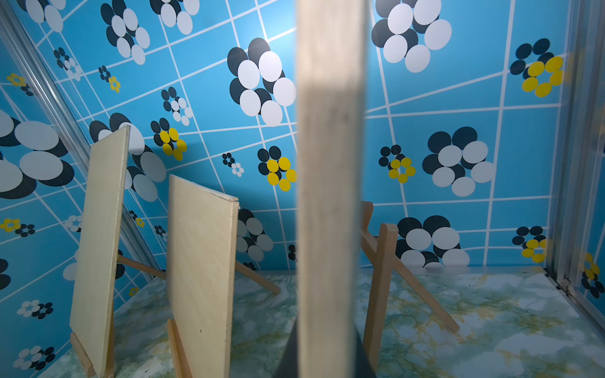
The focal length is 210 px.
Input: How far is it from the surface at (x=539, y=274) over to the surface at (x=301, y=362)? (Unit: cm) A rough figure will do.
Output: 56 centimeters.
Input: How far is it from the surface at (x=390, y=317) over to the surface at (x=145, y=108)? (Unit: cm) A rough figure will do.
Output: 77 centimeters.
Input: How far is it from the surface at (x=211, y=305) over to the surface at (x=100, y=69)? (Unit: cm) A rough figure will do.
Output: 68 centimeters.
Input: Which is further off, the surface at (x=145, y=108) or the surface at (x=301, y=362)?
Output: The surface at (x=145, y=108).
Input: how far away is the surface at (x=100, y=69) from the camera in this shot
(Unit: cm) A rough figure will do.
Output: 57 centimeters.
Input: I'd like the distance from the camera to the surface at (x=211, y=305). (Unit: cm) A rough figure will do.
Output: 27 centimeters.
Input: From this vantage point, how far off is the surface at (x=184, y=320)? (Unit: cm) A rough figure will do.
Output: 40 centimeters.
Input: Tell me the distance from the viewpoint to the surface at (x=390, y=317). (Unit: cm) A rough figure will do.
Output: 41 centimeters.
